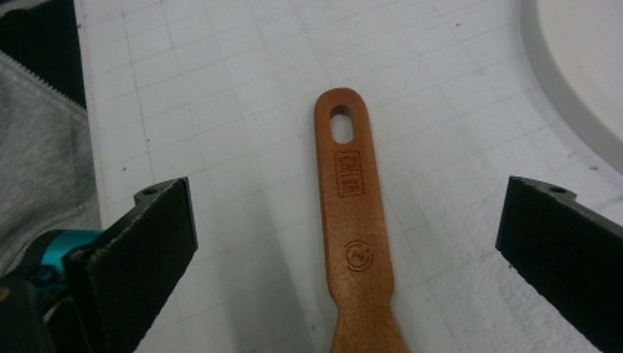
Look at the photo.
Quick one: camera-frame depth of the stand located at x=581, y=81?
5.4 in.
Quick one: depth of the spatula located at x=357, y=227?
4.9 in.
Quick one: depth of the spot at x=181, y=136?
5.9 in.
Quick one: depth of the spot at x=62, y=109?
9.5 in.
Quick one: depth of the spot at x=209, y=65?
6.5 in.
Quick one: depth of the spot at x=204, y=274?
5.0 in.
